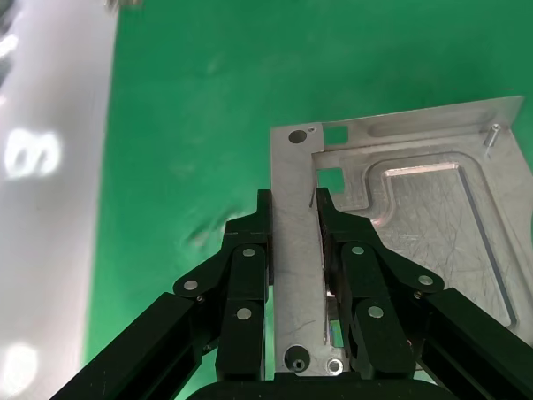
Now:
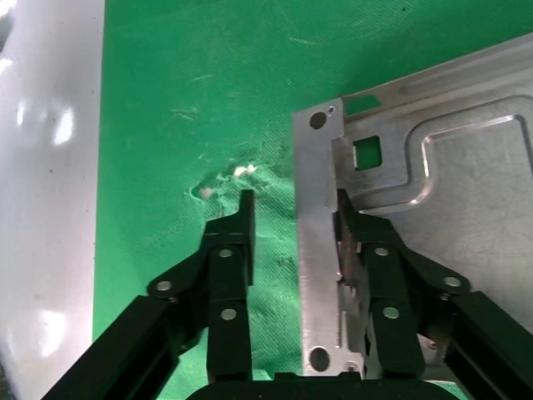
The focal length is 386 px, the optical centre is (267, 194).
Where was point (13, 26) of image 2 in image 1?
[12, 68]
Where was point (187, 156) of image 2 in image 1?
[181, 209]
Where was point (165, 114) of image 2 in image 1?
[163, 170]
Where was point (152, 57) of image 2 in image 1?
[153, 119]
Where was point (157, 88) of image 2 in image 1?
[156, 147]
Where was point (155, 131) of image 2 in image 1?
[152, 184]
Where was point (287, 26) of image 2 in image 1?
[274, 105]
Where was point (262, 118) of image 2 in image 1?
[249, 180]
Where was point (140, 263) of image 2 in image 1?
[132, 304]
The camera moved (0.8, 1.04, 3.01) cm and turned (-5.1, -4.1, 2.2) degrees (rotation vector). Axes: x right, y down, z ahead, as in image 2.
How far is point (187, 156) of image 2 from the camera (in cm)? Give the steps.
Match in image 1: (181, 209)
Lens distortion: small
Without the rotation = (181, 209) rotated by (5.1, 4.1, -2.2) degrees = (210, 177)
Parallax in x = 210 − 187 = 23 px
Pixels from centre = 210 − 267 = -57 px
Depth = (focal length × move right − pixels from centre × move ahead) / parallax = (386 × 0.8 − (-57) × 3.01) / 23 = (308.8 − (-171.57)) / 23 = 480.37 / 23 = 20.9 cm
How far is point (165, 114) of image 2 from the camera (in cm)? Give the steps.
Match in image 1: (163, 170)
Lens distortion: small
Without the rotation = (163, 170) rotated by (5.1, 4.1, -2.2) degrees = (190, 139)
Parallax in x = 190 − 165 = 25 px
Pixels from centre = 190 − 267 = -77 px
Depth = (focal length × move right − pixels from centre × move ahead) / parallax = (386 × 0.8 − (-77) × 3.01) / 25 = (308.8 − (-231.77)) / 25 = 540.57 / 25 = 21.6 cm
